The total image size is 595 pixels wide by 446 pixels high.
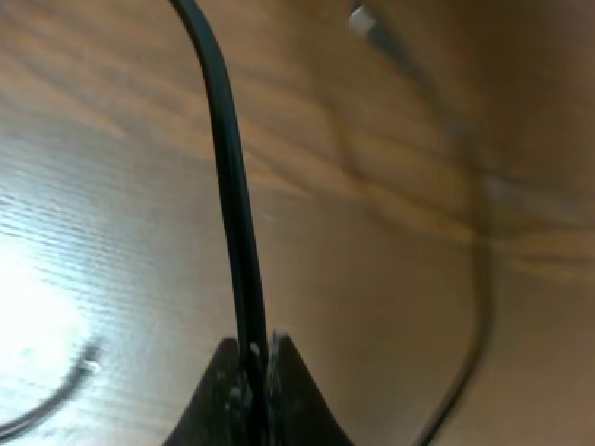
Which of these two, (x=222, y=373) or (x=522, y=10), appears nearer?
(x=222, y=373)

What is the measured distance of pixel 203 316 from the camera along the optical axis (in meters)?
0.280

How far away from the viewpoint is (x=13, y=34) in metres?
0.207

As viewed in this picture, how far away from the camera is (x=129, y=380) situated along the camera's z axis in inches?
10.97

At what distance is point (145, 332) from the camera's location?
0.893 feet

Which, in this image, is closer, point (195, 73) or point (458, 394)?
point (195, 73)

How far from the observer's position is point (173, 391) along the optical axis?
289mm

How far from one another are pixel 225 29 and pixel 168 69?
0.115ft

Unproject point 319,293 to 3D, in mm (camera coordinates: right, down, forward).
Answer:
(13, 43, 297)

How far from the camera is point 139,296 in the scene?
10.40 inches

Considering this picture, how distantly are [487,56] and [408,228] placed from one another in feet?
0.357

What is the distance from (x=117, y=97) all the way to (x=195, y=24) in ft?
0.175

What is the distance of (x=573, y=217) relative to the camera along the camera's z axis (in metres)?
0.335

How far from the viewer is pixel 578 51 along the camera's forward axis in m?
0.298

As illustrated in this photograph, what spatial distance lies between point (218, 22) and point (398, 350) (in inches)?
9.20

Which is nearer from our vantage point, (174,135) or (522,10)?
(174,135)

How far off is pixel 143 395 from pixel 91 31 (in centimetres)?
21.0

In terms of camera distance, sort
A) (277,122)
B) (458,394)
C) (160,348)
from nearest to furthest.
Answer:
(277,122), (160,348), (458,394)

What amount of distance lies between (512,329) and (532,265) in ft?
0.159

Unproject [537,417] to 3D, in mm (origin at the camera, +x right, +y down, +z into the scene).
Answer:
(180, 148, 385)

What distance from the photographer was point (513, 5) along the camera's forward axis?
27.7cm

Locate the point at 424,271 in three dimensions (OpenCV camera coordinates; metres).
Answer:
(0.080, 0.031, 0.314)

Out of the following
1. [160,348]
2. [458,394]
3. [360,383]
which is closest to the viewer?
[160,348]
